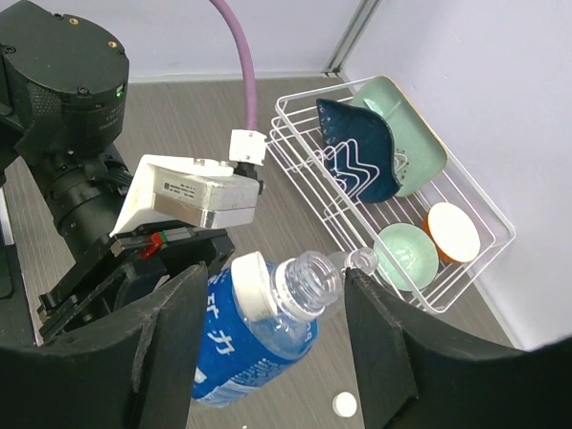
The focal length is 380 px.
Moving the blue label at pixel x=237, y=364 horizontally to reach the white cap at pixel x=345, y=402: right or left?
right
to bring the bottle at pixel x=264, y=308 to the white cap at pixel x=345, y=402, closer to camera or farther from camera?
farther
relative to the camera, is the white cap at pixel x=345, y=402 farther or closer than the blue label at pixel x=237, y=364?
farther
